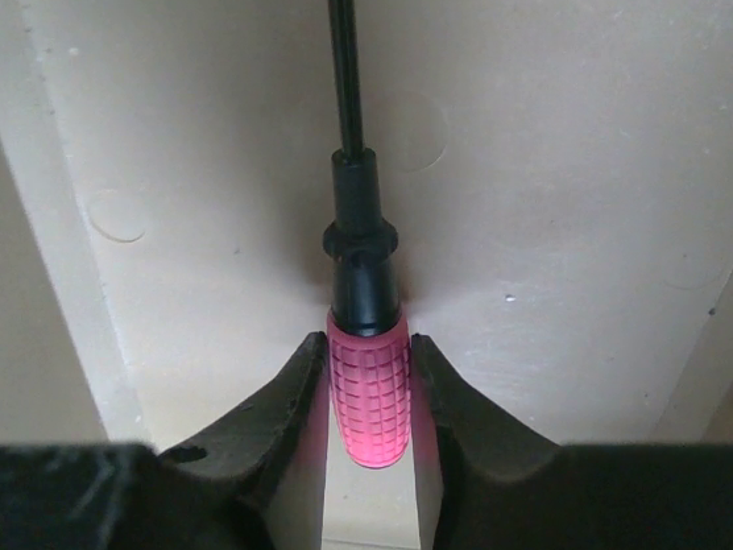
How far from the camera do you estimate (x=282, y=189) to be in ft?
0.468

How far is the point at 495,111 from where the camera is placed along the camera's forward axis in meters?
0.126

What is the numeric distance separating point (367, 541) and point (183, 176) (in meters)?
0.172

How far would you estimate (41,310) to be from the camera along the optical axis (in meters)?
0.154

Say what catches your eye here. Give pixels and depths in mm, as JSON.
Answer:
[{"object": "slim screwdriver", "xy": [363, 286], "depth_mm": 127}]

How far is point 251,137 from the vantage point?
136mm

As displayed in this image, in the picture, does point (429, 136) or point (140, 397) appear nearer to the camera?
point (429, 136)

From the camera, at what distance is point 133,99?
0.435ft

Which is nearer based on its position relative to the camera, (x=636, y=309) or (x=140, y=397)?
(x=636, y=309)

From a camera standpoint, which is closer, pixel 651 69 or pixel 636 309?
pixel 651 69

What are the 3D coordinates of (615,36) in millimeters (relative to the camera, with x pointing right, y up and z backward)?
(51, 49, -115)

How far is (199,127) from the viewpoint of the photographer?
13.5 cm

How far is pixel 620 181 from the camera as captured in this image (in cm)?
13.2

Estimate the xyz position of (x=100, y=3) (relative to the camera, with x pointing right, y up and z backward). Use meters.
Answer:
(-0.056, 0.057, -0.121)

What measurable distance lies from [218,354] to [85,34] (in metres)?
0.095

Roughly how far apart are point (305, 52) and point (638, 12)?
0.068 m

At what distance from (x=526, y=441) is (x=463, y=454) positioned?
0.040 ft

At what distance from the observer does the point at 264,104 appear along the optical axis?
13.0cm
